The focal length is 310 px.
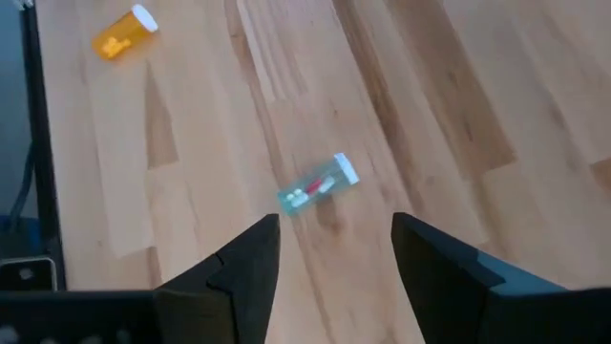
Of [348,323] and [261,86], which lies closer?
[348,323]

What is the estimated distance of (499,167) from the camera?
23.6 centimetres

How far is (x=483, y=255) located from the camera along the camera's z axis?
7.3 cm

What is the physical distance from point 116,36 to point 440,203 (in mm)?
345

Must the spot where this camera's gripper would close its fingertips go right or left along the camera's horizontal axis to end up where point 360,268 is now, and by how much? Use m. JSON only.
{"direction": "right", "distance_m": 0.027}

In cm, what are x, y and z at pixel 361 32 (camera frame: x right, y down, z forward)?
(4.4, -12.7, 27.7)

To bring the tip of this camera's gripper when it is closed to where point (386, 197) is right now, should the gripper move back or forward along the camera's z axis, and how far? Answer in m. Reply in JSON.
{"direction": "forward", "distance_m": 0.137}

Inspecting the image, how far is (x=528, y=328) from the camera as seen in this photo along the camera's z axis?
0.05 m

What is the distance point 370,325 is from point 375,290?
2.6 cm

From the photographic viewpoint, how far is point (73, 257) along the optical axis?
284 mm

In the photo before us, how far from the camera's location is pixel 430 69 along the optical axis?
0.852 feet

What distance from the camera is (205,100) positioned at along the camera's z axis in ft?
0.95

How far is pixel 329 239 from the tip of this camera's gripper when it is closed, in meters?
0.14

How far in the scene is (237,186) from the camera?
0.27 meters

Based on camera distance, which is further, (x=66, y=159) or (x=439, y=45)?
(x=66, y=159)

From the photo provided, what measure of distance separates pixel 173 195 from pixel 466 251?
262mm

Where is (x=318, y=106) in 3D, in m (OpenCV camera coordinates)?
(0.005, -0.058, 0.271)

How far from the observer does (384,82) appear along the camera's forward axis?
264 mm

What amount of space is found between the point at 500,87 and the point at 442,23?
7.4 cm

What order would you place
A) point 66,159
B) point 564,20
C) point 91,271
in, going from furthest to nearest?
1. point 66,159
2. point 91,271
3. point 564,20

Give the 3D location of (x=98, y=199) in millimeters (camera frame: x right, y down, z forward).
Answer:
(-204, 25, 291)

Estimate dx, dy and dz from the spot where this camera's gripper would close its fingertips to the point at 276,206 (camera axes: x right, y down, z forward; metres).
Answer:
(-0.041, 0.010, 0.151)

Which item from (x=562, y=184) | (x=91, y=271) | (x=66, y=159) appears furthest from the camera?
(x=66, y=159)

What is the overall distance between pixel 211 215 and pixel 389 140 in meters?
0.17

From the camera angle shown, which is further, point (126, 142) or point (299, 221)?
point (126, 142)

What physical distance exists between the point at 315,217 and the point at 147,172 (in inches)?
6.50

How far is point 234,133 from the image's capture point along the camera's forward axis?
0.917 ft
